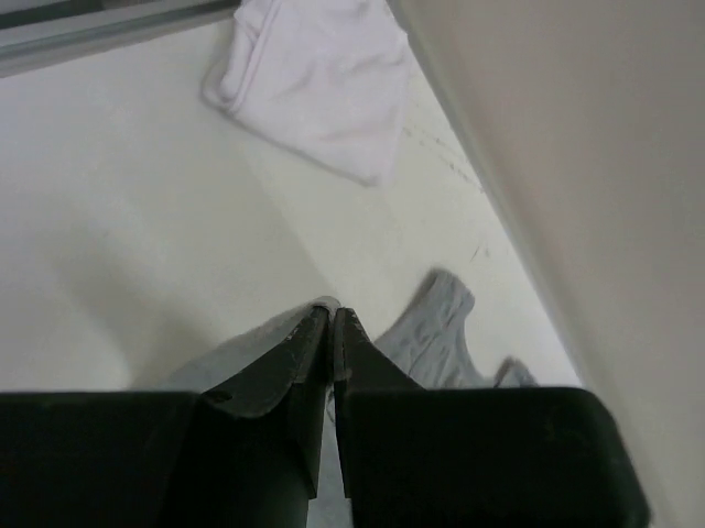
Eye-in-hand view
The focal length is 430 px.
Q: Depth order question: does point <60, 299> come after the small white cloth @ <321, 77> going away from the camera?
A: no
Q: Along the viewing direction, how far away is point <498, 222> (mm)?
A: Its depth is about 490 mm.
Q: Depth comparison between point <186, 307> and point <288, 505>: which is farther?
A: I'd go with point <186, 307>.
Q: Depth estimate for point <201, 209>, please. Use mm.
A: The camera is 298 mm from point <201, 209>.
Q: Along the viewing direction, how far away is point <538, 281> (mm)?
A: 518 mm.
